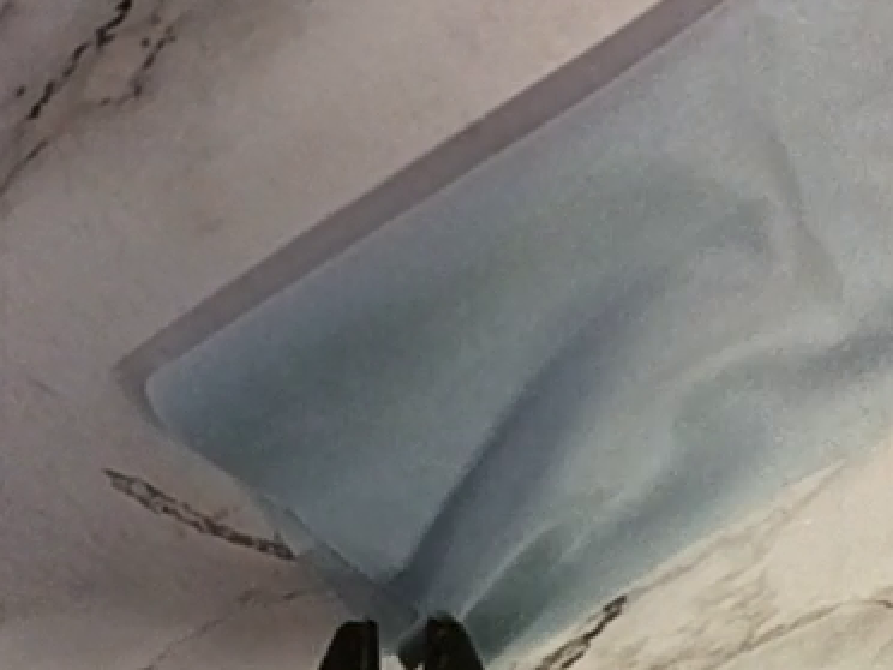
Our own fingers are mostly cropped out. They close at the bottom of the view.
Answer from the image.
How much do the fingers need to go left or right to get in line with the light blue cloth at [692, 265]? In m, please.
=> 0.032 m to the right.
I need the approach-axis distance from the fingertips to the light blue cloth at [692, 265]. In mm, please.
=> Roughly 14 mm.
